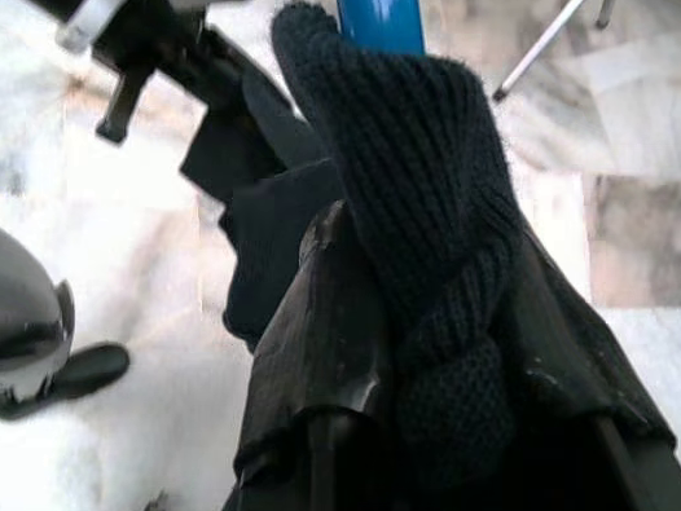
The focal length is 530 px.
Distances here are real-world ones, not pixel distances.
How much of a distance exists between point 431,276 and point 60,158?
101.9cm

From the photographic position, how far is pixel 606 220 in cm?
105.5

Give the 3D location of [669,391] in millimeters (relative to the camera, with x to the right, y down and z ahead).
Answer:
(601, 248, 933)

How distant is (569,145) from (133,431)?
998mm

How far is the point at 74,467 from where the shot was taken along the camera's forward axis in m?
0.745

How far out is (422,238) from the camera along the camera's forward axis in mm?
60

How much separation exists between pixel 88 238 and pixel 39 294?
0.486 metres

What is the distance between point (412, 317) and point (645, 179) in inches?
49.18

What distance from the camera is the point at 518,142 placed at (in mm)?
1101

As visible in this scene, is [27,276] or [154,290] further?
[154,290]

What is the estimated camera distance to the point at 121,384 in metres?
0.799

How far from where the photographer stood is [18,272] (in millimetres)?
403

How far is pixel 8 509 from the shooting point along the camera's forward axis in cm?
71.8

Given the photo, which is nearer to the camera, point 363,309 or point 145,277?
point 363,309

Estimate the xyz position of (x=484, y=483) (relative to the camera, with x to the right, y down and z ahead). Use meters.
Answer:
(0.017, 0.026, 0.060)

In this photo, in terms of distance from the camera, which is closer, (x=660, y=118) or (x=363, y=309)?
(x=363, y=309)

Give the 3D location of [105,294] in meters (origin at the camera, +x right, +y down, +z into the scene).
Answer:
(-0.375, 0.062, 0.851)

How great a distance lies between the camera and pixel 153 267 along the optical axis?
88.4cm

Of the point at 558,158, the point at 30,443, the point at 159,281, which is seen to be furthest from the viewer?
the point at 558,158

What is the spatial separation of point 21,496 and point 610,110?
132.1 cm

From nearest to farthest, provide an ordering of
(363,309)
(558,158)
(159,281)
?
1. (363,309)
2. (159,281)
3. (558,158)

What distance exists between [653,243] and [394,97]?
1178mm

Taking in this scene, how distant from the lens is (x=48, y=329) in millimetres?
460
